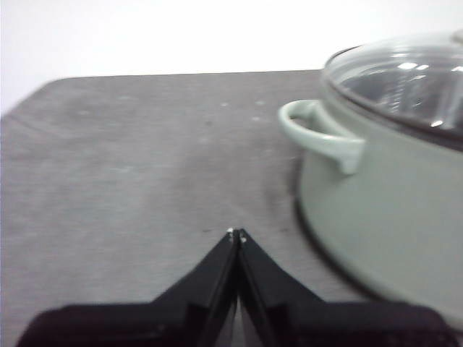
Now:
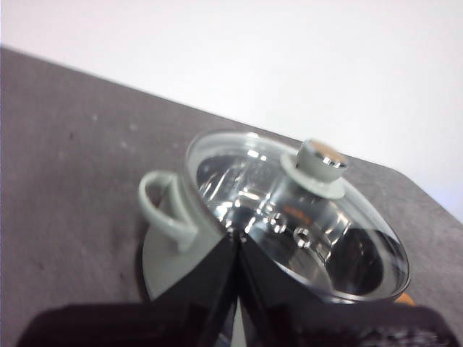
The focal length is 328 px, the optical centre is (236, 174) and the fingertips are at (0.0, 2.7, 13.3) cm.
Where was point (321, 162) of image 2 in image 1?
out of view
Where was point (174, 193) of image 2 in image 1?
[322, 114]
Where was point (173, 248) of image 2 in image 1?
[336, 170]
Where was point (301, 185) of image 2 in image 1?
out of view
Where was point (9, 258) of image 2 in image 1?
[176, 228]
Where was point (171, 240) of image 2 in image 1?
[330, 159]
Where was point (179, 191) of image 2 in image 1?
[327, 110]
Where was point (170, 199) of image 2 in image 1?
[319, 121]
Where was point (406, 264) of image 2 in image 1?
out of view
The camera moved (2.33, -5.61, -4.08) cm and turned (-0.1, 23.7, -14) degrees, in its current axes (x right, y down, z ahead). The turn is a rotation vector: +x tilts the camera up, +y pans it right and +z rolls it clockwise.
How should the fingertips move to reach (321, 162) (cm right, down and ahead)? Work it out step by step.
In image 1: out of view, so can't triangulate
Depth by eye: about 29.0 cm
Right of the camera = (x - centre x) * depth / focal length = (321 - 236) * 29.0 / 328 = 7.5 cm
Down from the camera = (y - centre y) * depth / focal length = (162 - 174) * 29.0 / 328 = -1.1 cm
Offset = (right, down, depth) - fingertips = (7.5, -1.1, 29.0) - (0.0, 2.7, 13.3) = (7.5, -3.8, 15.7) cm
Between the fingers? no
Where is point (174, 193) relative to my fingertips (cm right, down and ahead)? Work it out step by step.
In image 1: (322, 114)
Lens distortion: small
With the camera's turn undone = (322, 114) rotated by (0.1, -23.7, 14) degrees = (197, 121)
Disparity in y = 121 - 193 = -72 px
Pixels from centre = 121 - 174 = -53 px
Depth = (focal length * move down - pixels from centre * move ahead) / disparity = (328 * (-5.61) - (-53) * (-4.08)) / (-72) = (-1840.08 - 216.24) / (-72) = -2056.32 / (-72) = 28.6 cm
Right of the camera = (x - centre x) * depth / focal length = (174 - 236) * 28.6 / 328 = -5.4 cm
Down from the camera = (y - centre y) * depth / focal length = (193 - 174) * 28.6 / 328 = 1.7 cm
Offset = (right, down, depth) - fingertips = (-5.4, 1.7, 28.6) - (0.0, 2.7, 13.3) = (-5.4, -1.0, 15.3) cm
Between the fingers? no
